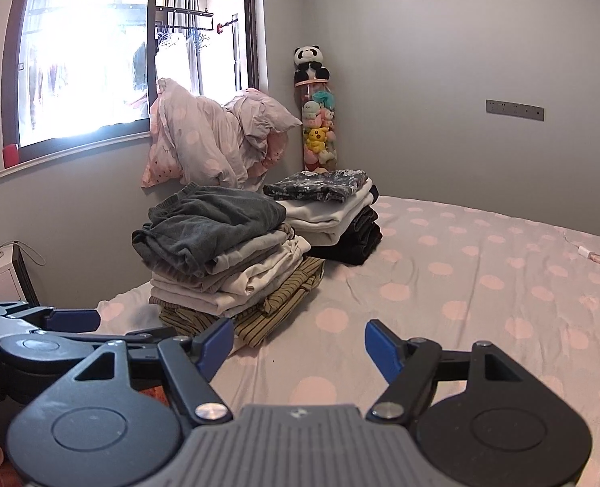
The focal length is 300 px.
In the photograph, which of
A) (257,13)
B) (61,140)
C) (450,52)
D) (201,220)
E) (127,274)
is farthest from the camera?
(257,13)

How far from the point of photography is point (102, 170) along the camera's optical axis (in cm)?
119.0

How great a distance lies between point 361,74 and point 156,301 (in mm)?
2159

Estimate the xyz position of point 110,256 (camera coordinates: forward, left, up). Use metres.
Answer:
(1.312, 0.967, -0.058)

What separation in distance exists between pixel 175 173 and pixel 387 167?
59.49 inches

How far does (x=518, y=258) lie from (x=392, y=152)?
5.042 feet

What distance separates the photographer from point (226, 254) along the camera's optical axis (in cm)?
46.4

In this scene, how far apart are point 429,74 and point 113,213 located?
7.072 ft

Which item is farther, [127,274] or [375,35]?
[375,35]

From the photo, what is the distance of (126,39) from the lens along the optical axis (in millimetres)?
1190

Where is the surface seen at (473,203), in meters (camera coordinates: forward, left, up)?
(1.821, -1.203, 0.285)

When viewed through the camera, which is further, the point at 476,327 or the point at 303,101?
the point at 303,101

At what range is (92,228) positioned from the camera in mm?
1205

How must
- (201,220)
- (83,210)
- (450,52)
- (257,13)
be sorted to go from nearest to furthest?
(201,220) → (83,210) → (450,52) → (257,13)

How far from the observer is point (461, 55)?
1.536m

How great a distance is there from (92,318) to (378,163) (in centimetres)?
225.1

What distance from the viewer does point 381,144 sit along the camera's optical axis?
2127 millimetres

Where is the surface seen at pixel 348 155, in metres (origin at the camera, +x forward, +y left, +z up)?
(2.334, -0.394, 0.709)

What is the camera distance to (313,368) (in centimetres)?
46.3

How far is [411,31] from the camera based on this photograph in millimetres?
1660

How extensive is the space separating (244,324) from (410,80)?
2063 mm

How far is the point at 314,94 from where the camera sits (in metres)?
2.100

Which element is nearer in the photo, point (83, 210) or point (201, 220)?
point (201, 220)
